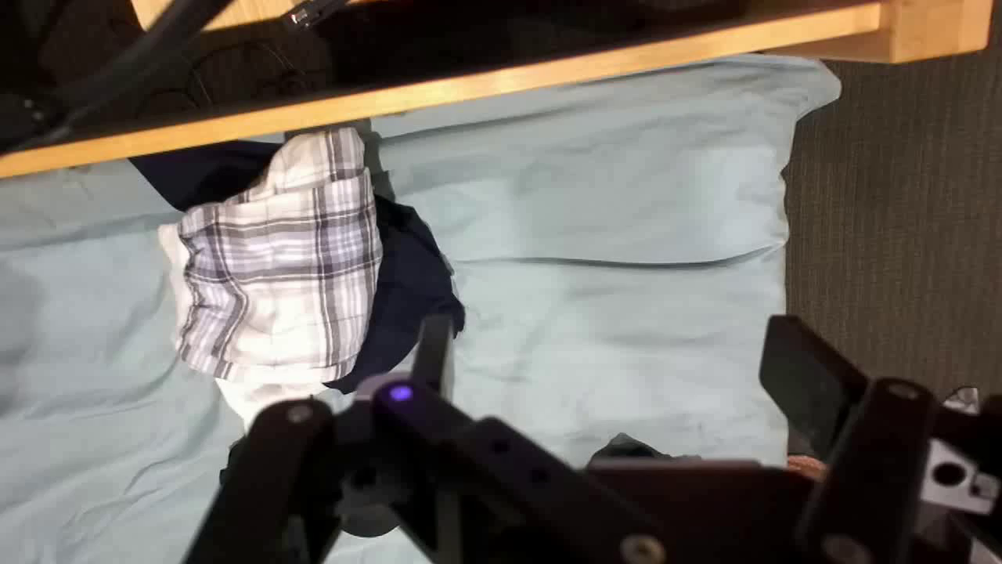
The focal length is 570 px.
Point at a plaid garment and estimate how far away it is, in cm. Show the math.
Pixel: (276, 249)
Edges: (261, 178), (291, 383)
Apparent size = √((291 - 261)² + (383 - 178)²) = 207 px
Real size ≈ 20.0 cm
Distance = focal length · real size / apparent size = 570 · 20.0 / 207 = 55.1 cm
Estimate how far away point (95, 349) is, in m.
0.73
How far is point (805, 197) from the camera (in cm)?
127.7
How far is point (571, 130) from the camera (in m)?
0.60
